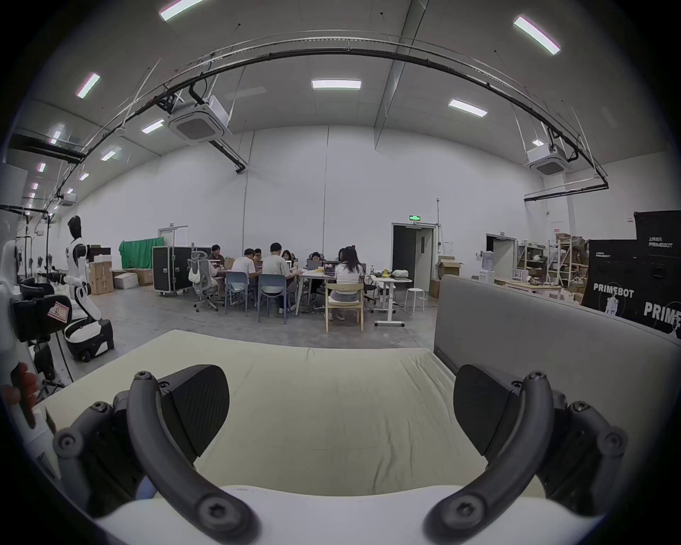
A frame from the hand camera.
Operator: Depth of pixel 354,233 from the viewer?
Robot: 587.1 centimetres.
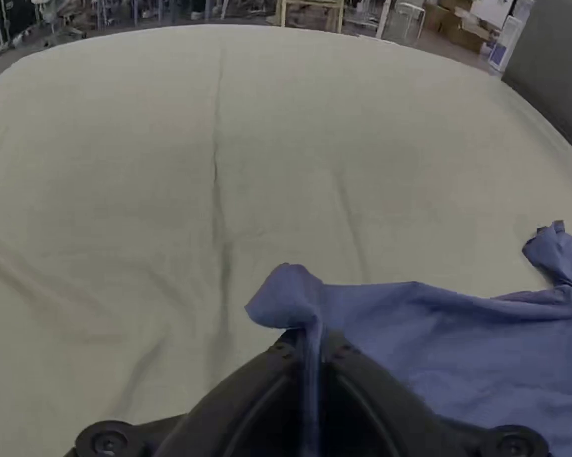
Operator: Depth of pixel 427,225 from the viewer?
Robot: 30.5 centimetres.
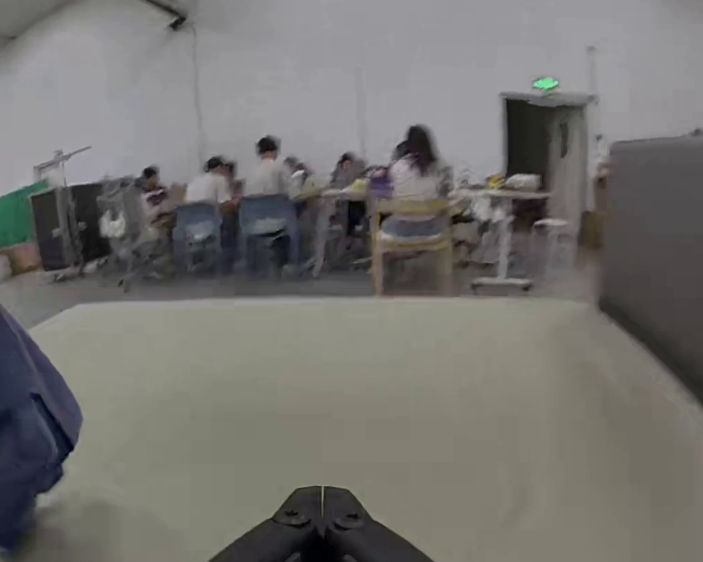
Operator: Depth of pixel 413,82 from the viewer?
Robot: 526.0 centimetres.
